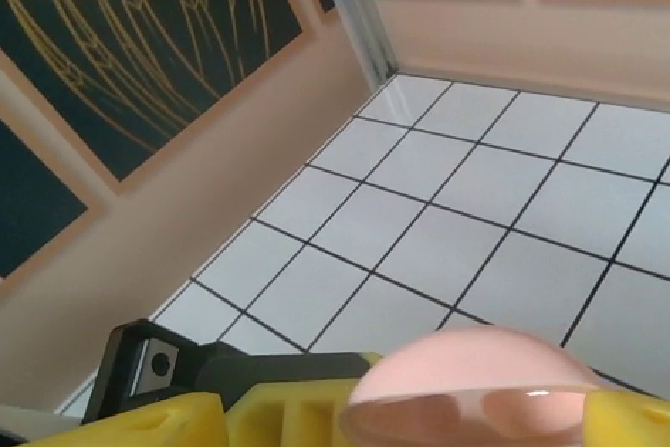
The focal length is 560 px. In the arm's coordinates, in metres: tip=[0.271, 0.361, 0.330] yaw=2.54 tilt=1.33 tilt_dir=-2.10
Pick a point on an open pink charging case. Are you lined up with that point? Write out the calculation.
Open pink charging case: at (467, 403)
Where the gripper would land if lowered vertically: (410, 427)
Gap right in the picture ≈ 0.011 m
Gap up in the picture ≈ 0.002 m
Picture right, in the arm's axes = (cos(yaw), sin(yaw)) = (cos(2.54), sin(2.54)) = (-0.824, 0.566)
Picture up, in the arm's axes = (-sin(yaw), cos(yaw)) = (-0.566, -0.824)
Move = gap right × picture right + gap up × picture up = 0.011 × (-0.824, 0.566) + 0.002 × (-0.566, -0.824) = (-0.010, 0.005) m
Goal = tip + move = (0.271, 0.361) + (-0.010, 0.005) = (0.261, 0.366) m
Length of the move = √((-0.010)² + 0.005²) = 0.011 m
Lined up (within 0.02 m)? 0.011 < 0.02, so yes
